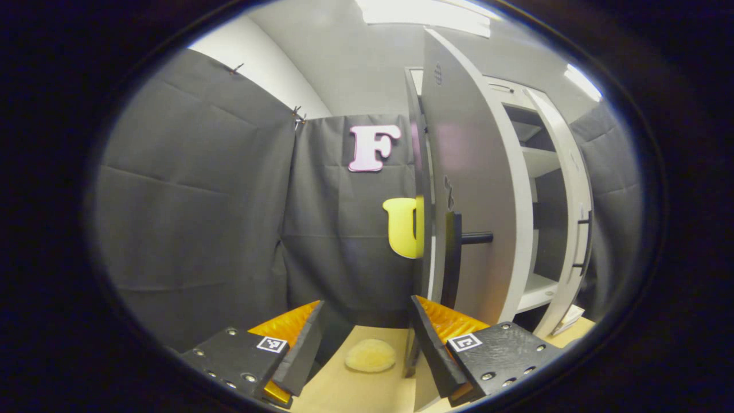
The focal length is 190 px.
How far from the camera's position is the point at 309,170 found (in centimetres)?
97.5

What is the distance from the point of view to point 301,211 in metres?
0.908

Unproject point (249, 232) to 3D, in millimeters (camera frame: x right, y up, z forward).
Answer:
(-519, -111, 687)

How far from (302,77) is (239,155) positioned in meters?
2.152

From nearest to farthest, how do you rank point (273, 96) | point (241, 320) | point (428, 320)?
1. point (428, 320)
2. point (241, 320)
3. point (273, 96)

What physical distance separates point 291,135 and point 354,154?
17.98 inches

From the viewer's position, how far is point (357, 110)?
2796mm

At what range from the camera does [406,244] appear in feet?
2.638

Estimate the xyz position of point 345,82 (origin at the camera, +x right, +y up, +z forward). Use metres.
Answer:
(-0.307, 2.102, 2.054)

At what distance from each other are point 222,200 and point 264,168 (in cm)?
31.4

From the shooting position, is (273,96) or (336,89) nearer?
(273,96)

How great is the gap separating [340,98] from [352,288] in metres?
2.998

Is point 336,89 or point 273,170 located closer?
point 273,170

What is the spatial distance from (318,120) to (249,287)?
1.182 meters

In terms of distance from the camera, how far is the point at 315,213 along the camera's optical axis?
2.958ft

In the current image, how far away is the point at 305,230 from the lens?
34.65 inches

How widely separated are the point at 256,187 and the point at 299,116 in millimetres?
729

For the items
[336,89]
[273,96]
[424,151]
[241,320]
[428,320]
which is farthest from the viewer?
[336,89]

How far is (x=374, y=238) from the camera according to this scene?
847mm

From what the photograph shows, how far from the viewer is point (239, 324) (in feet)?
1.588

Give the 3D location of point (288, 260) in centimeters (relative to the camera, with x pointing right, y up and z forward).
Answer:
(-40.4, -29.7, 85.0)

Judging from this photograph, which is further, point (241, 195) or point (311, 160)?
point (311, 160)

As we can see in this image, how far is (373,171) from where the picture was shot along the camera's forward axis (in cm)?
95.0
